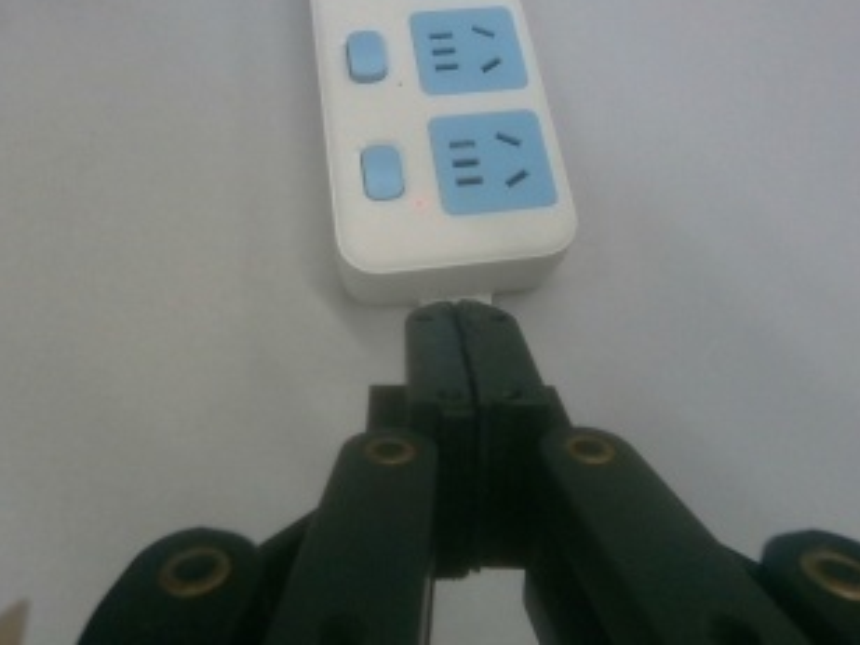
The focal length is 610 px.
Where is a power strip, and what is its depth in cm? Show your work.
Location: (453, 205)
Edge pixels: (328, 142), (548, 119)
Span in the image = sqrt((548 - 328)^2 + (142 - 119)^2) = 221 px
Real span ≈ 6.8 cm
Distance = focal length * real span / span in the image = 610 * 6.8 / 221 = 18.8 cm
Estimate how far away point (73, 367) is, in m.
0.183
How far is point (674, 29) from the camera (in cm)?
23.8
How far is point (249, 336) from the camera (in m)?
0.189
